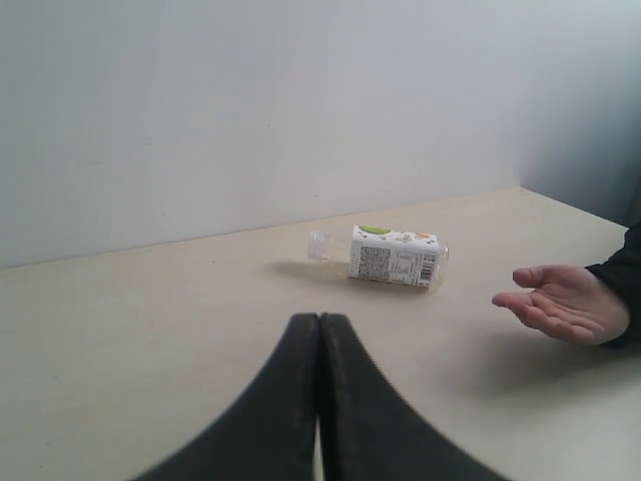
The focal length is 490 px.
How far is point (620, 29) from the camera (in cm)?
103.6
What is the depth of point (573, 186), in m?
1.22
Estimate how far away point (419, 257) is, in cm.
62.0
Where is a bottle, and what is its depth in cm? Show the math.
Pixel: (391, 257)
Edge pixels: (308, 244), (446, 263)
Span in pixels = sqrt((446 - 308)**2 + (263 - 244)**2) = 139 px
Real span ~ 18.3 cm
Depth = focal length * real span / span in pixels = 490 * 18.3 / 139 = 64.5 cm
